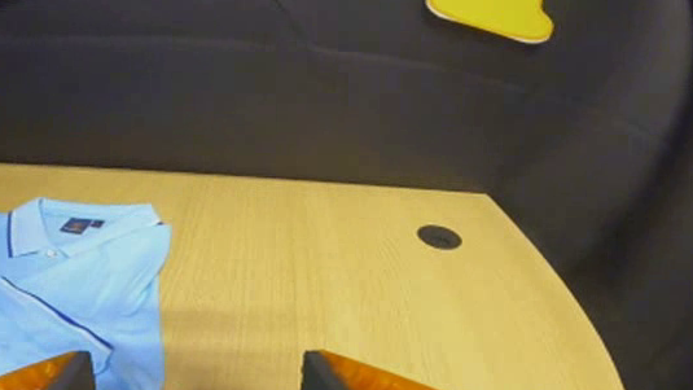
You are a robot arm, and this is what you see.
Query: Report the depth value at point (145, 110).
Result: 0.454 m
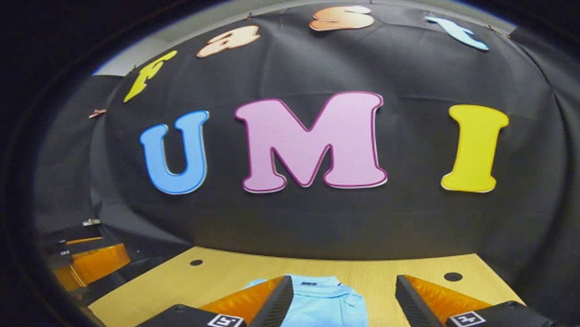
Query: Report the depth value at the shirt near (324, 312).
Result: 0.359 m
